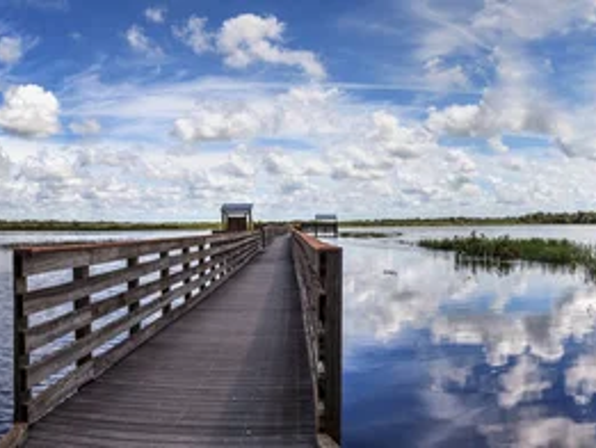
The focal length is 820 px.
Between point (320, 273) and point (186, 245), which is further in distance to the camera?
point (186, 245)

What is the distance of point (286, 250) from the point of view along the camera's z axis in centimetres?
3813

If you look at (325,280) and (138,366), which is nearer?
(325,280)

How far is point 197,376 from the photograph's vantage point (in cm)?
807

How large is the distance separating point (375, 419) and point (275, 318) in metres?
3.55

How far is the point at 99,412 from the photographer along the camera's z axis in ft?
21.4

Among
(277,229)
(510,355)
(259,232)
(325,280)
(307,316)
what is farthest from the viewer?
(277,229)

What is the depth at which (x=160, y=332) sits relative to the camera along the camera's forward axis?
35.6ft

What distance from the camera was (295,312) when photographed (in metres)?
13.5

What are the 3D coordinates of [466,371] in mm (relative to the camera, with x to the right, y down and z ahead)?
(2421, 2126, 12073)

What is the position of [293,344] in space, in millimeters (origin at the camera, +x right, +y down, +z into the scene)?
(-66, 1481, 10172)

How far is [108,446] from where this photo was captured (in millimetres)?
5678

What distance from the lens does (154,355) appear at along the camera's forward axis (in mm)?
9085

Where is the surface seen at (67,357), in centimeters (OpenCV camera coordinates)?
(-197, 114, 690)

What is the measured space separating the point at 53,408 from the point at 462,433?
4.46 meters

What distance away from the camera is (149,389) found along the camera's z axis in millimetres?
7361

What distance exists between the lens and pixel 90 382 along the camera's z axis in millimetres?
7483

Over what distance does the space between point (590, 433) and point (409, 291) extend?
15362 mm

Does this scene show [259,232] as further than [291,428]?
Yes

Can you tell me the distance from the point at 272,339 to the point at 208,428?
14.0 feet

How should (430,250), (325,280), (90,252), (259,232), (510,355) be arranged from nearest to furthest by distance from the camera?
(325,280), (90,252), (510,355), (259,232), (430,250)

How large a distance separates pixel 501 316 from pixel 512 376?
6.80 meters

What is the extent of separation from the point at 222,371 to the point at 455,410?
310 cm
